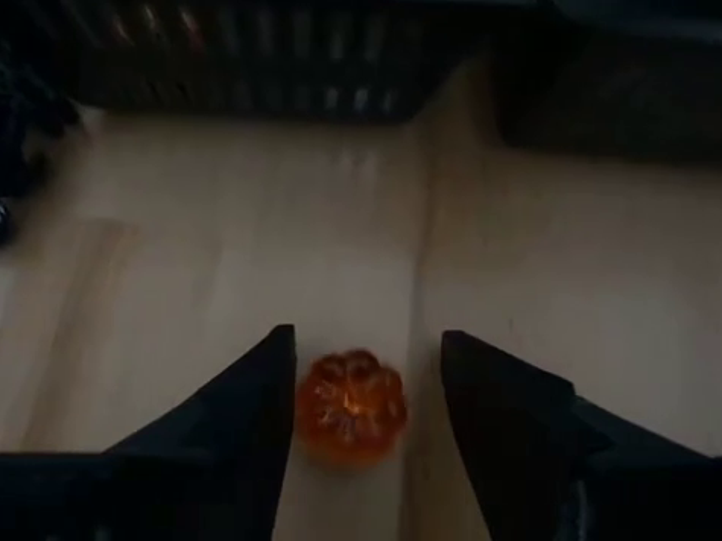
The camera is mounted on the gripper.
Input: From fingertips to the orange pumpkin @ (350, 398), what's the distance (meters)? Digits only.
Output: 0.011
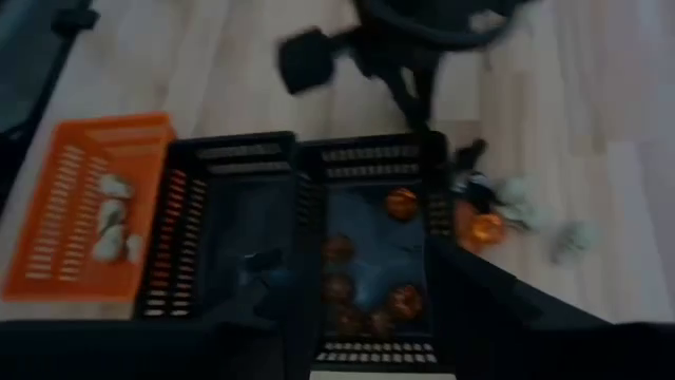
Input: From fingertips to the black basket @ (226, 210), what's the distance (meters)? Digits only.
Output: 0.227
